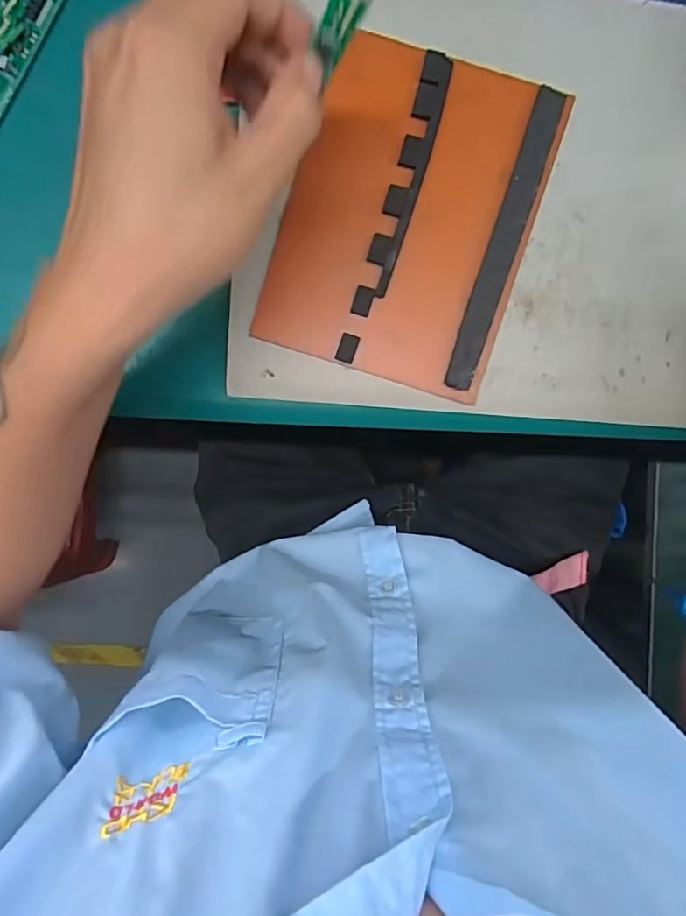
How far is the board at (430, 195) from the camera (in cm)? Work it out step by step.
Edge pixels: (463, 60), (359, 371)
Physical size ≈ 17.7 cm
Size in the image = √((463 - 359)² + (371 - 60)²) = 328 px
Focal length ≈ 540 px
Distance = focal length · physical size / size in the image = 540 · 17.7 / 328 = 29.1 cm
